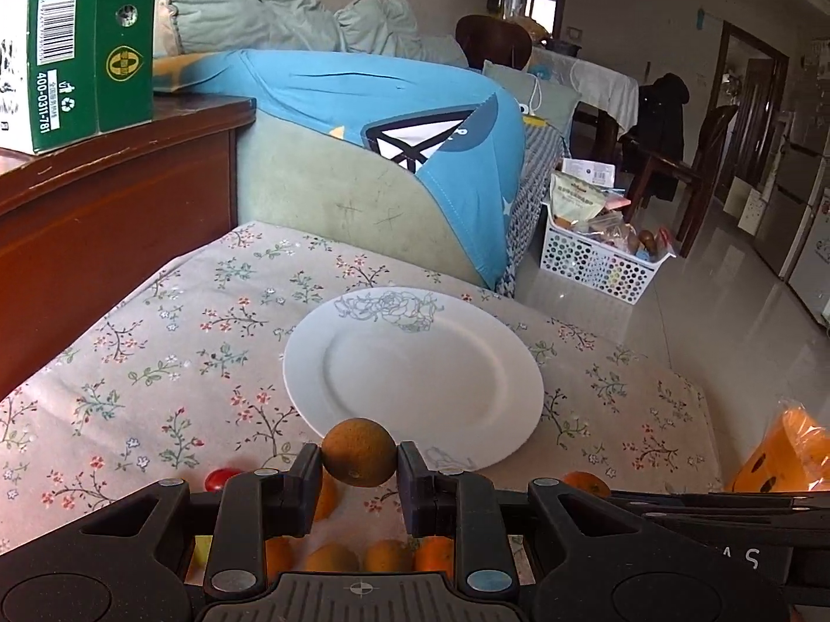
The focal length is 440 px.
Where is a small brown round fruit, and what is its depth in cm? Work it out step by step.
Position in the image: (360, 452)
Opposite edges: (358, 418), (358, 487)
Apparent size = 487 − 418 = 69 px
Real size ≈ 2.4 cm
Depth = focal length × real size ÷ apparent size = 440 × 2.4 ÷ 69 = 15.3 cm
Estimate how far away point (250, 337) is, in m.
0.367
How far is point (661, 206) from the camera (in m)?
2.256
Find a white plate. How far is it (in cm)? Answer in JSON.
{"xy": [415, 372], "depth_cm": 34.6}
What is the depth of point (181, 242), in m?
0.442
